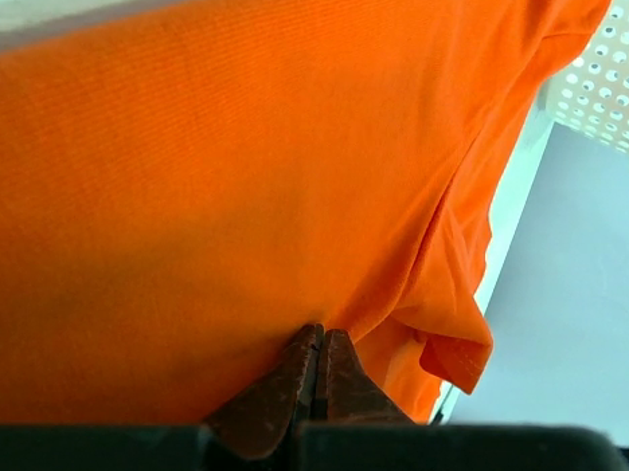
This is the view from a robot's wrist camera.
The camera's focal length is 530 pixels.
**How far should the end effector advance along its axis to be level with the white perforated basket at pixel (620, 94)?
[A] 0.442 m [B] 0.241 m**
[B] 0.241 m

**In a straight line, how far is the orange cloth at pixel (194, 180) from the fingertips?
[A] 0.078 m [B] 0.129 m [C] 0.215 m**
[A] 0.078 m

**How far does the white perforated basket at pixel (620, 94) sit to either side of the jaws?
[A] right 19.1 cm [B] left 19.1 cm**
[A] right 19.1 cm

